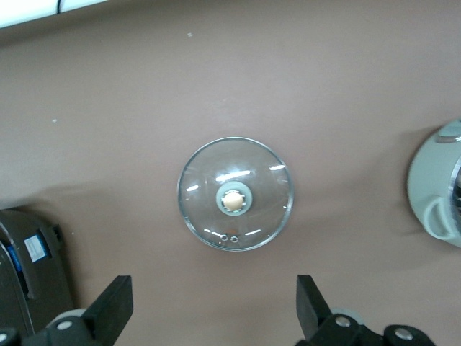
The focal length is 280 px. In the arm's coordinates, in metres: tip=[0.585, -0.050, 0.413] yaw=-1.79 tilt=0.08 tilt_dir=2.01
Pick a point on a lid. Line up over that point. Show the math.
Lid: pixel (235, 185)
Going straight down, the gripper lands at: (240, 179)
Error right in the image: about -0.007 m
Error up in the image: about -0.008 m
Image right, in the arm's axes = (cos(yaw), sin(yaw)) = (cos(-1.79), sin(-1.79)) = (-0.217, -0.976)
Image up, in the arm's axes = (-sin(yaw), cos(yaw)) = (0.976, -0.217)
Move = error right * image right + error up * image up = -0.007 * (-0.217, -0.976) + (-0.008) * (0.976, -0.217) = (-0.006, 0.009) m
Goal = tip + move = (0.585, -0.050) + (-0.006, 0.009) = (0.579, -0.041) m
Distance to move = sqrt((-0.006)^2 + 0.009^2) = 0.011 m
Lined up to begin with (within 0.02 m)? 0.011 < 0.02, so yes
